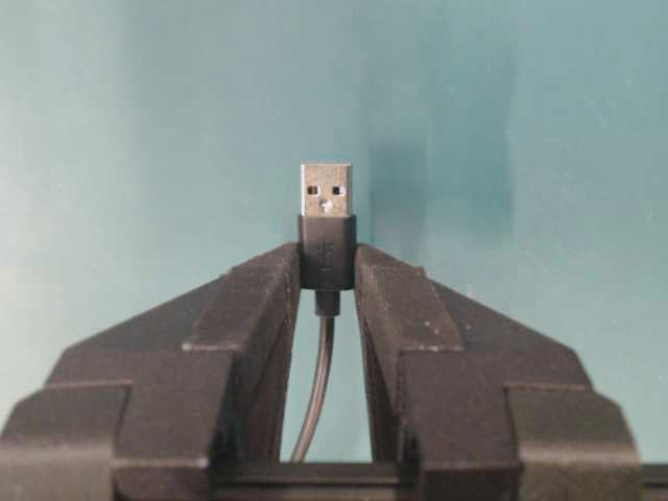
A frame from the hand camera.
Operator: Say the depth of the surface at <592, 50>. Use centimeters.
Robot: 16.3 centimeters
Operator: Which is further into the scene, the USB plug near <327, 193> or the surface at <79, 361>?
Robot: the USB plug near <327, 193>
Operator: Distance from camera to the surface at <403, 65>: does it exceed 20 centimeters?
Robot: nope
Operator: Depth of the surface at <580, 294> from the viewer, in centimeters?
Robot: 17.9 centimeters
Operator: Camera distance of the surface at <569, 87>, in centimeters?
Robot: 16.6 centimeters
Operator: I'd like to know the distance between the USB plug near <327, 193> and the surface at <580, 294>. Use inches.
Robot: 3.0 inches
